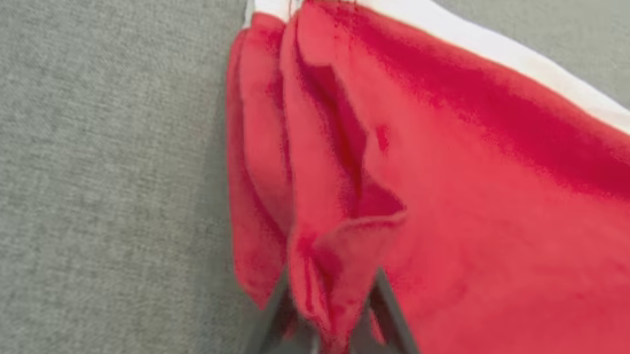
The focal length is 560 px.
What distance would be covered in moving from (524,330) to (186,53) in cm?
12.5

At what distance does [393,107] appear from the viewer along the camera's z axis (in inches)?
6.85

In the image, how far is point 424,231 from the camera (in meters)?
0.15

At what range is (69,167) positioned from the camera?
0.13 meters

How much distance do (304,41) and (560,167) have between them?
0.322ft

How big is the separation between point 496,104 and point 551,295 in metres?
0.07

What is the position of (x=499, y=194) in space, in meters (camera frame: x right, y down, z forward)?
(0.059, 0.006, 0.179)

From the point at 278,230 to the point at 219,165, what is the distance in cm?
2.9

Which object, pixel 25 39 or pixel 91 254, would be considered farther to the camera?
pixel 25 39

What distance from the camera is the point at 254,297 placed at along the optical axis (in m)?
0.12

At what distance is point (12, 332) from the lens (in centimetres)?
10.8

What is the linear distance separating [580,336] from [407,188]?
6.9cm

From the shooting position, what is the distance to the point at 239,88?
16.1cm

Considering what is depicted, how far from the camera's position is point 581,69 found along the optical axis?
10.37 inches

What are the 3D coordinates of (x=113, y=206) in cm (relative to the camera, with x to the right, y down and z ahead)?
(-4.7, 0.7, 13.1)

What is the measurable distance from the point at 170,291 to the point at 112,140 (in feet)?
0.14

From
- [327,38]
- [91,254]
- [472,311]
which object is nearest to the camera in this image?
[91,254]

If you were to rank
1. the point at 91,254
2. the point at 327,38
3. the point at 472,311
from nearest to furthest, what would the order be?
the point at 91,254 → the point at 472,311 → the point at 327,38

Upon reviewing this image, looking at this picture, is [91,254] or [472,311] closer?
[91,254]

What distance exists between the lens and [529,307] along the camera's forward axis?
0.508ft

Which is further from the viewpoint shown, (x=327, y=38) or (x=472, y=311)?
(x=327, y=38)

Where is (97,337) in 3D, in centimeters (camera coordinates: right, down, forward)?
(-4.5, 3.3, 11.3)

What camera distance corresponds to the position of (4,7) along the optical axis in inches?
6.08
